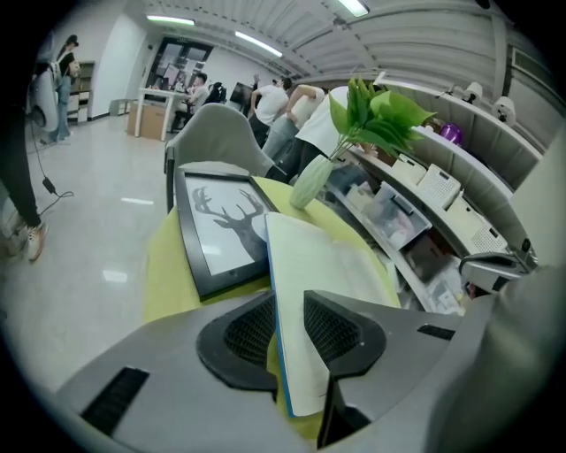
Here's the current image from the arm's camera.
How big is the depth gap between the surface at x=321, y=259 and the surface at x=295, y=283? Give it in m. Digits only.
Answer:
0.032
Which is nearer to the camera, would you say: the surface at x=304, y=198 or the notebook at pixel x=320, y=255?
Answer:
notebook at pixel x=320, y=255
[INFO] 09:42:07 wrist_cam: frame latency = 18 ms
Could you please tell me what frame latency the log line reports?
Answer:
The log line reports a frame latency of 18 ms.
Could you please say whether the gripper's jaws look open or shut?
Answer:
Open
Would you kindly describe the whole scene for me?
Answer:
A gripper reaches over a table with a yellow-green cover, which holds a framed deer picture, a vase with green leaves and some blank pages. A grey chair stands behind the table, and shelves with boxes and bins line the right side. Several people are in the background of the bright, white-walled room.
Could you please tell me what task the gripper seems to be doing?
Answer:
Handling a book on a table
Does the surface at x=177, y=228 lie beyond 0.049m of the camera? Reply YES or NO.
Answer:
YES.
What's the distance to the surface at x=270, y=110 from the camera position? Give it in m. Digits only.
Answer:
1.486
